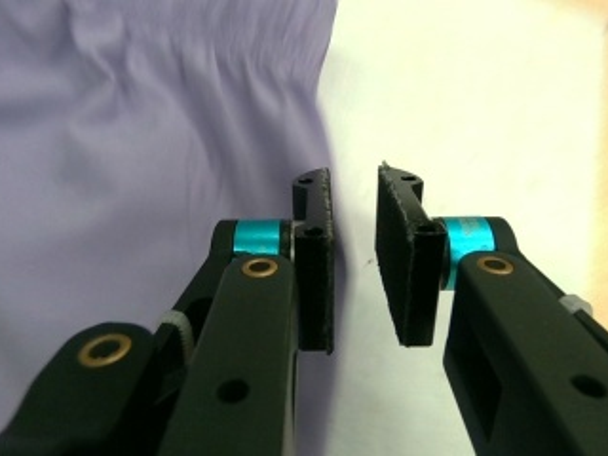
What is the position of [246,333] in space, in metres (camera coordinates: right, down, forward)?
(-0.008, 0.014, 0.057)

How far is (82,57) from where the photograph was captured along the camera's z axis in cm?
14.6

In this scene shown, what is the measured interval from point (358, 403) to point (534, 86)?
150 mm

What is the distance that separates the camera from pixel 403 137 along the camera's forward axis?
15.4 centimetres

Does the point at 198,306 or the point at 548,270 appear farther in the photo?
the point at 548,270

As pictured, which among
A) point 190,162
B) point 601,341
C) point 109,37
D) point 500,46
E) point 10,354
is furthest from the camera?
point 500,46

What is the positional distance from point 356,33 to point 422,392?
0.14 m

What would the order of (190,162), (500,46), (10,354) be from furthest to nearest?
1. (500,46)
2. (190,162)
3. (10,354)

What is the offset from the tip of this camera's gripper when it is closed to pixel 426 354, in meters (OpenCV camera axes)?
(0.023, 0.031, 0.009)

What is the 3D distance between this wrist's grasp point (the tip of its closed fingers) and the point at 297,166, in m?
0.04

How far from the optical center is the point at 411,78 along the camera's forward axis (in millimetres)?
167

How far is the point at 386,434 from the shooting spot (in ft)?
0.36

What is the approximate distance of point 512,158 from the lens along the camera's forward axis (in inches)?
6.06

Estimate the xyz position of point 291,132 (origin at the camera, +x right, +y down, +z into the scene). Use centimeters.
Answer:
(-0.4, -3.3, 14.4)

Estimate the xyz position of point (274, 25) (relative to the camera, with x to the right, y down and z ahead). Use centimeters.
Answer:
(-1.2, -8.1, 16.5)

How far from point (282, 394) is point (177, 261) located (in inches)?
2.97

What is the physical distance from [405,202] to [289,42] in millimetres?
102

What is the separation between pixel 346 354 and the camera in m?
0.12

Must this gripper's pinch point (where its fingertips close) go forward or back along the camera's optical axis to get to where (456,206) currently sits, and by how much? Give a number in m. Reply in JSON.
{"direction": "forward", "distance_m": 0.031}

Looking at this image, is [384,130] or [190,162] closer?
[190,162]

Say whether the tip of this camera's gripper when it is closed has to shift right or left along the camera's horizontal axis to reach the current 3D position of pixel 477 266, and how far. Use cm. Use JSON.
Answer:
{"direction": "right", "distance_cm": 1.8}

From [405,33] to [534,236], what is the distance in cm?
10.3

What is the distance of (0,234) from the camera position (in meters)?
0.11

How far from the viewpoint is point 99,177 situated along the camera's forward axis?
4.84 inches

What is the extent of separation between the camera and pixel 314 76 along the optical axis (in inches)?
6.39

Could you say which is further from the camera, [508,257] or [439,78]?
[439,78]

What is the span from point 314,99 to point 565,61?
0.12 metres
